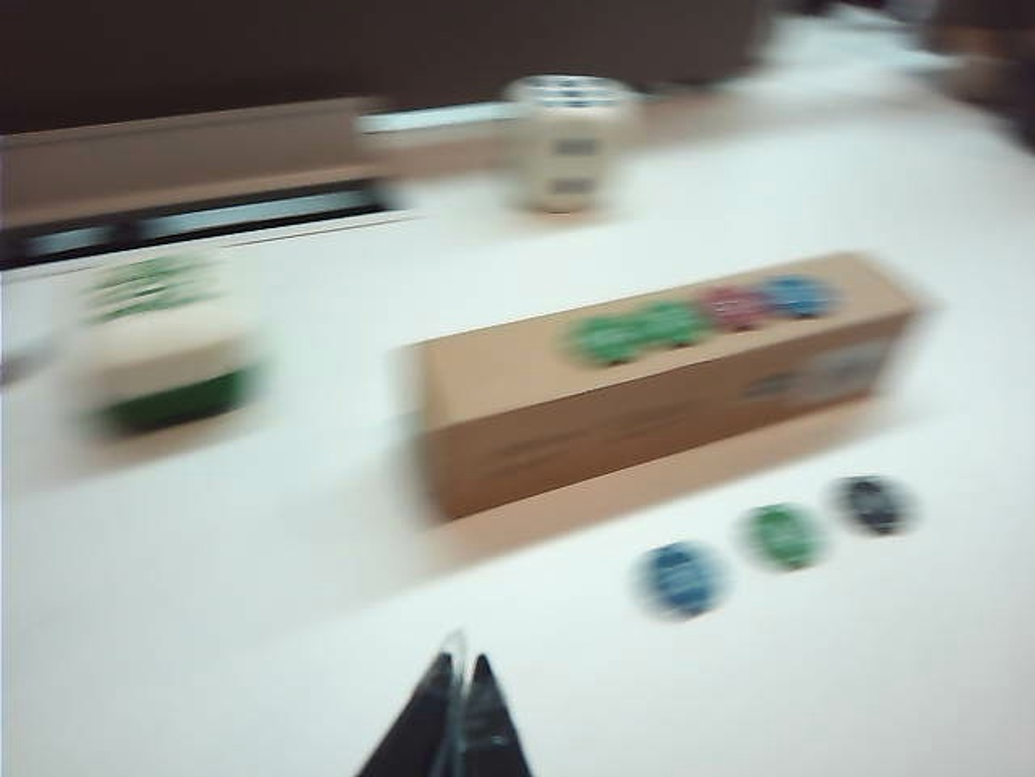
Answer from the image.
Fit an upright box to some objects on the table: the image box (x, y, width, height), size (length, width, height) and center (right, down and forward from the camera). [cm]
1. cardboard box: [419, 254, 500, 262]; [28.1, 6.6, 6.8]; [8.1, -0.5, 40.9] cm

